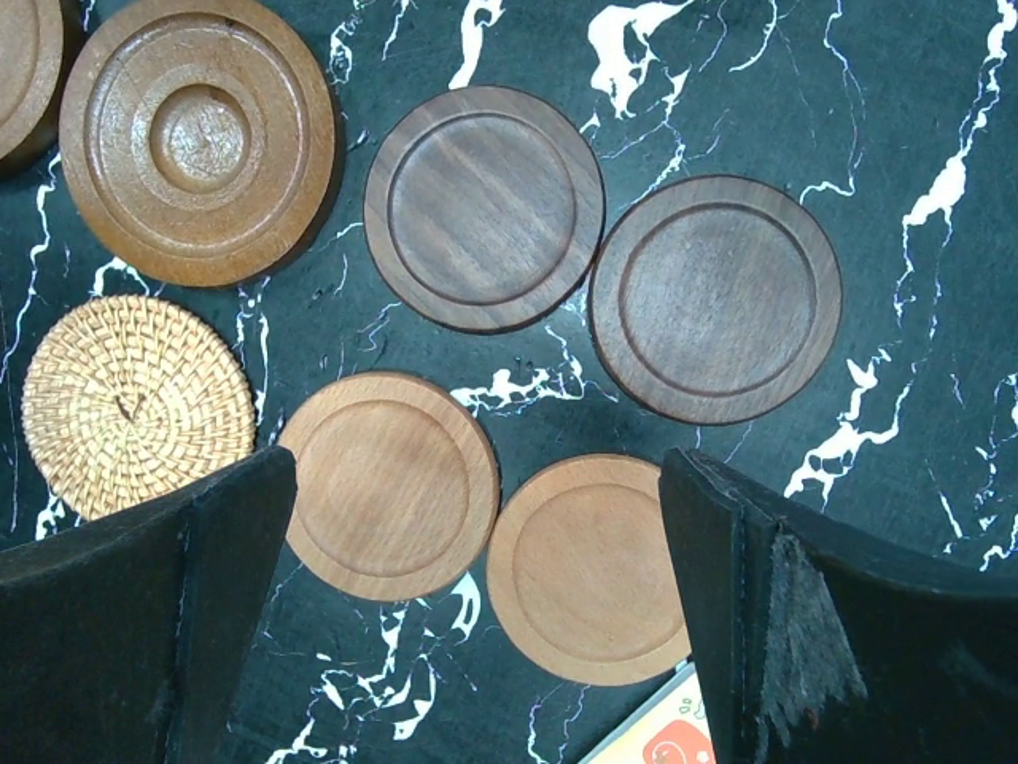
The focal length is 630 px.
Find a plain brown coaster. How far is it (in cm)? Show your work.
Position in the image: (581, 576)
Endpoints: (562, 462), (600, 683)
Apparent span = sqrt((600 - 562)^2 + (683 - 462)^2) = 224 px
True span ≈ 8.8 cm
Distance from the camera = focal length * true span / apparent span = 630 * 8.8 / 224 = 24.8 cm
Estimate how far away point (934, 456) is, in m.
0.23
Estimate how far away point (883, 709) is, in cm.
6.6
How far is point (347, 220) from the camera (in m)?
0.24
